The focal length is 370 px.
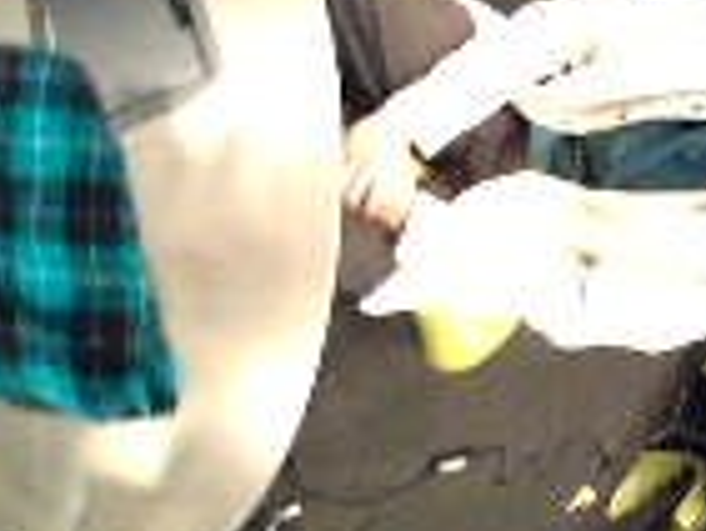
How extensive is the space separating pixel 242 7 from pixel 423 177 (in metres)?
0.355

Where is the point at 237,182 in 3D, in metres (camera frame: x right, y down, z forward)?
(-0.086, -0.056, 0.279)

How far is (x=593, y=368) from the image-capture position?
1.538 m

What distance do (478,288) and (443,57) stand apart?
0.330 metres

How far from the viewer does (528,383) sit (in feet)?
4.656

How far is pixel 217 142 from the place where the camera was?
0.880 ft

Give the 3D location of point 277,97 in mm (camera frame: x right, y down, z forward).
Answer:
(-62, -121, 271)

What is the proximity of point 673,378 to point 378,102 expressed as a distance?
251.6 cm

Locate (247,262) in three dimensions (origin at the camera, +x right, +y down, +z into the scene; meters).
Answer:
(-0.078, 0.000, 0.294)

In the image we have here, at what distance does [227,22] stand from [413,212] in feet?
1.016

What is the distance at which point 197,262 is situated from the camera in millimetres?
284

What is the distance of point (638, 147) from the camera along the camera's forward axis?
0.357 meters

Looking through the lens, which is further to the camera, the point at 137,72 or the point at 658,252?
the point at 658,252

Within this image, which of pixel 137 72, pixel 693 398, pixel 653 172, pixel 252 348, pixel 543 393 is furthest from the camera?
pixel 693 398

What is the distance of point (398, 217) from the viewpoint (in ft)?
1.617

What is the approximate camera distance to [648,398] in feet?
5.828

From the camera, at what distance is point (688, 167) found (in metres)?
0.317

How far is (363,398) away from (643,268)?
98.1 centimetres

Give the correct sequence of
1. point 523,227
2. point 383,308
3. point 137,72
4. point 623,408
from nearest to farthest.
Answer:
point 137,72 → point 523,227 → point 383,308 → point 623,408

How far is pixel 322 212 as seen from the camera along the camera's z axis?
11.85 inches

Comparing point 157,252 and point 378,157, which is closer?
point 157,252

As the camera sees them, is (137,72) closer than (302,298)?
Yes

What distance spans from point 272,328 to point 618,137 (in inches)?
17.65
